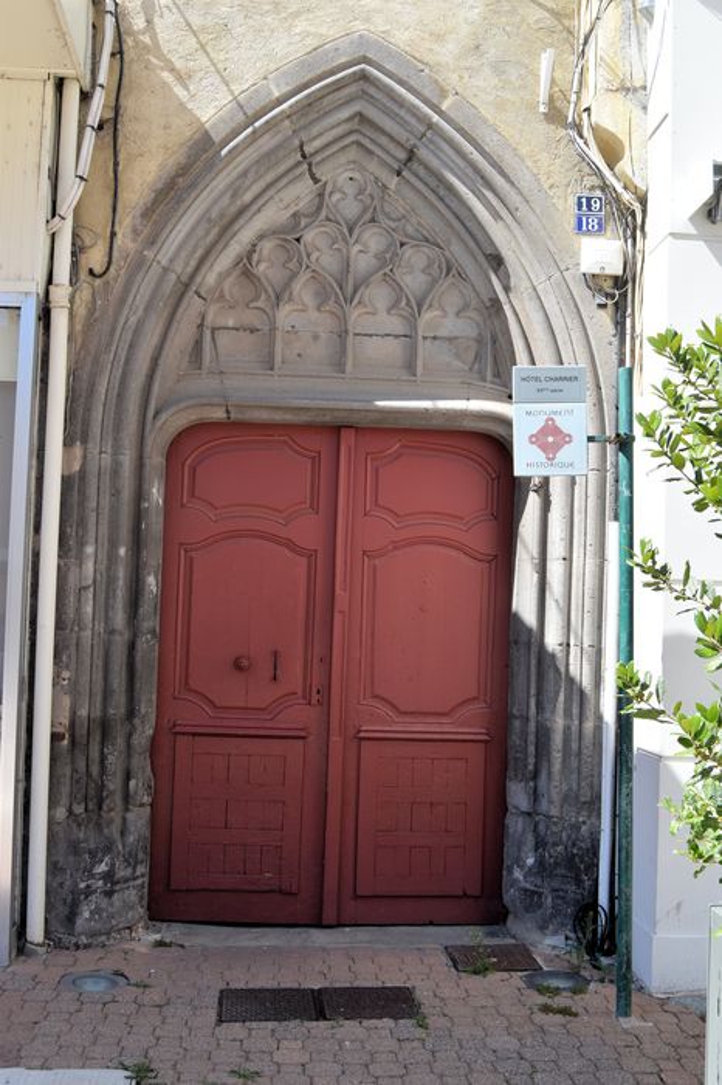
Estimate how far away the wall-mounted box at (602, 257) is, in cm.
543.8
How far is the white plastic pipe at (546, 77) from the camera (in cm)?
546.1
